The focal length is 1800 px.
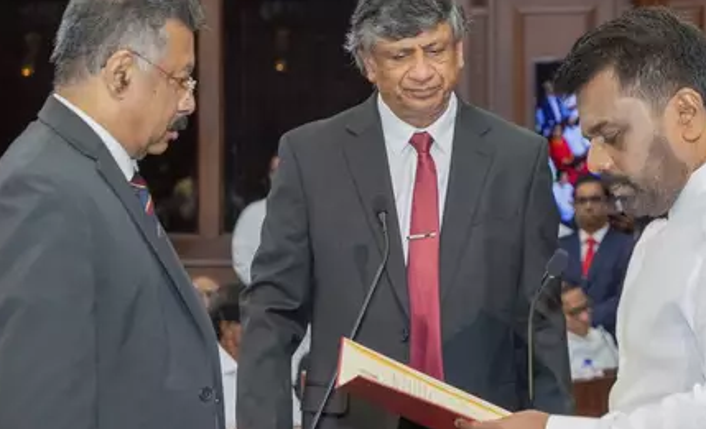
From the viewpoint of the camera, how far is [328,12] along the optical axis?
31.9 feet

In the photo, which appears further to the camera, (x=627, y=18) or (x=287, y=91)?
(x=287, y=91)

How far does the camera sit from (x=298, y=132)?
3159 mm

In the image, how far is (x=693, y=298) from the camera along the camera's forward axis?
216 centimetres

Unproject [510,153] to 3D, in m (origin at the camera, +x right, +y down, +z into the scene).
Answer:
(0.27, -0.10, 3.10)

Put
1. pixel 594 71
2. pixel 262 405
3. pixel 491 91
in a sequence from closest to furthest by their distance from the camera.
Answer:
pixel 594 71
pixel 262 405
pixel 491 91

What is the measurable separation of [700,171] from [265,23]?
7452mm

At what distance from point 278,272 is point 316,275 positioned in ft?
0.22

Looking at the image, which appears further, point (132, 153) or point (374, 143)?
point (374, 143)

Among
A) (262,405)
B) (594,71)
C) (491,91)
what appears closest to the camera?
(594,71)

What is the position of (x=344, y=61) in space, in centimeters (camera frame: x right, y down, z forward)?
(-4, -83, 985)

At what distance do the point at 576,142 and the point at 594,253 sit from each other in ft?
3.91

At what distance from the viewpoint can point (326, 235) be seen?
305 cm

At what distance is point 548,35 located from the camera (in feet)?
29.3

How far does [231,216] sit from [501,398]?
6.17 metres

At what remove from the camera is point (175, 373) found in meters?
2.40

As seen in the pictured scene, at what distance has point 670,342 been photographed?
221 centimetres

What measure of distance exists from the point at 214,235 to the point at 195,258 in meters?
0.15

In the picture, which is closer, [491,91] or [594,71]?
[594,71]

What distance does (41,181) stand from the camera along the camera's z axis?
231 centimetres

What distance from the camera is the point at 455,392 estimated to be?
2.33 meters

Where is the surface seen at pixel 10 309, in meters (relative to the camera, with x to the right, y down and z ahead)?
(-0.43, 0.12, 2.26)

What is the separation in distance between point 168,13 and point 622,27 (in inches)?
24.6
